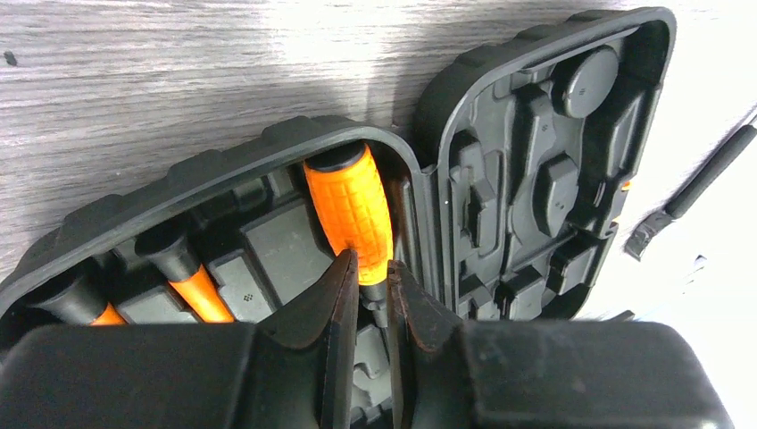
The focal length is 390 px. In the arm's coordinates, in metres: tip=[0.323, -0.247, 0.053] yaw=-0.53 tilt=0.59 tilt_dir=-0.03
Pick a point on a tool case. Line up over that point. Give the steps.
Tool case: at (508, 172)
Where the gripper would land: (365, 258)
Gap right in the picture ≈ 0.099 m
Gap up in the picture ≈ 0.003 m
Picture right, in the arm's axes = (cos(yaw), sin(yaw)) = (cos(-0.53), sin(-0.53)) = (0.863, -0.506)
Picture up, in the arm's axes = (-sin(yaw), cos(yaw)) = (0.506, 0.863)
Move = gap right * picture right + gap up * picture up = 0.099 * (0.863, -0.506) + 0.003 * (0.506, 0.863) = (0.087, -0.048) m
New position = tip + move = (0.323, -0.247) + (0.087, -0.048) = (0.410, -0.295) m
Length of the move = sqrt(0.087^2 + (-0.048)^2) = 0.099 m
Lined up before moving (within 0.02 m)? 0.099 >= 0.02, so no
